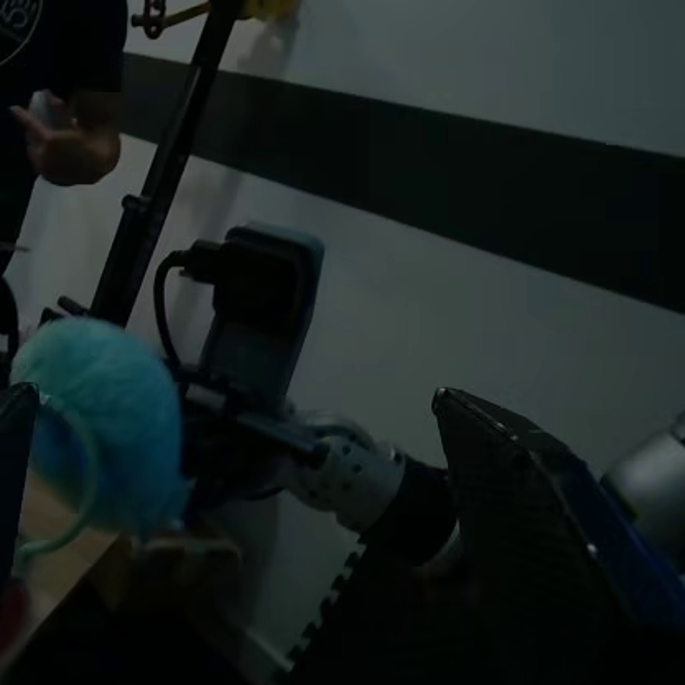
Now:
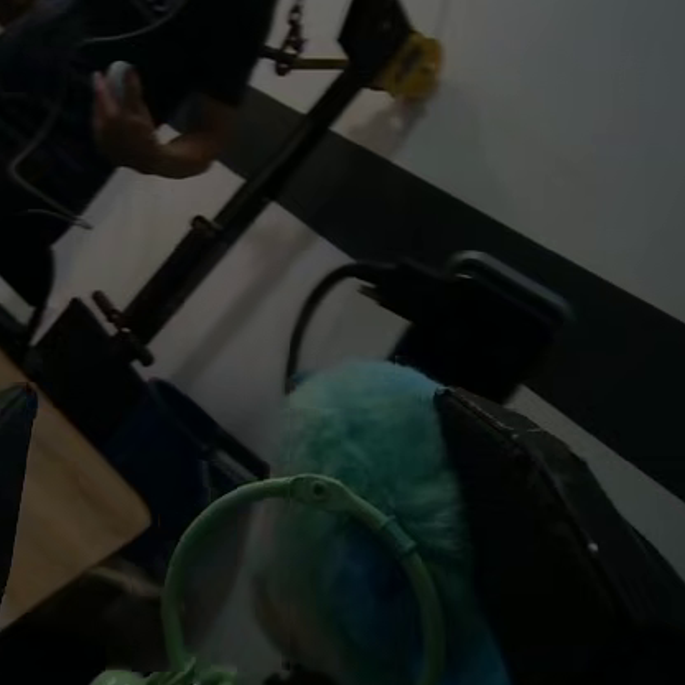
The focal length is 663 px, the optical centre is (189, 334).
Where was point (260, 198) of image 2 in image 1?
[177, 158]
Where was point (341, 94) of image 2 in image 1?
[217, 34]
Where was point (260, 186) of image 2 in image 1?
[173, 148]
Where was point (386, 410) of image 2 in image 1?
moved
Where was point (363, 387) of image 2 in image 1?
moved
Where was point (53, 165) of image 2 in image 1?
out of view
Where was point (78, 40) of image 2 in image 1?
out of view
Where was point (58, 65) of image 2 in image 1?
out of view
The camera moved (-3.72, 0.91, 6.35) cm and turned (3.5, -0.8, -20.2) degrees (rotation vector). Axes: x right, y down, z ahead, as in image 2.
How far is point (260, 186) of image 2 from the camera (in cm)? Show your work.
Same point in image 1: (173, 148)
Lens distortion: small
With the camera's turn undone = (173, 148) rotated by (-3.5, 0.8, 20.2) degrees = (240, 198)
Parallax in x = 240 - 260 = -20 px
Pixels from centre = 240 - 189 = 51 px
Depth = (focal length · move right - pixels from centre · move ahead) / parallax = (663 · (-3.72) - 51 · 6.35) / (-20) = (-2466.36 - 323.85) / (-20) = -2790.21 / (-20) = 139.5 cm
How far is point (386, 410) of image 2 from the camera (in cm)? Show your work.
Same point in image 1: it moved, so can't triangulate
Depth by eye ≈ 11.5 cm
